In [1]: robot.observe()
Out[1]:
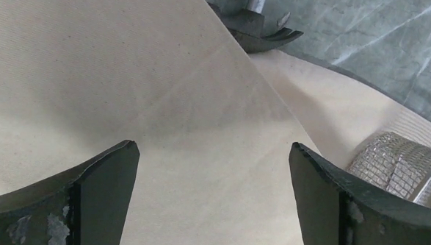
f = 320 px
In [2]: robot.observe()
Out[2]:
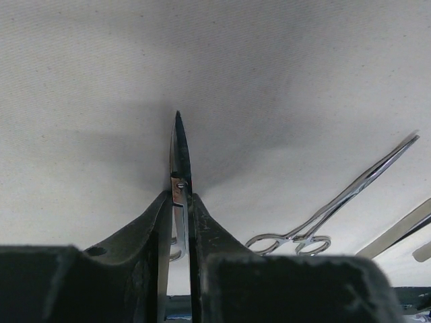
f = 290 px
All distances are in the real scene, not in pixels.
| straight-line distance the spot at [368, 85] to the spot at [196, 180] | 8.1 cm |
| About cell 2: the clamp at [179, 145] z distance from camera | 11.9 cm |
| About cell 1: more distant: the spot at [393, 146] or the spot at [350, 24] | The spot at [393, 146] |
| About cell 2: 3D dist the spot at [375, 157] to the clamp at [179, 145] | 9.8 cm |
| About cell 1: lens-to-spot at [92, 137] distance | 17.6 cm |
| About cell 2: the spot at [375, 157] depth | 14.8 cm |
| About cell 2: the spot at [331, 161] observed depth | 14.6 cm |
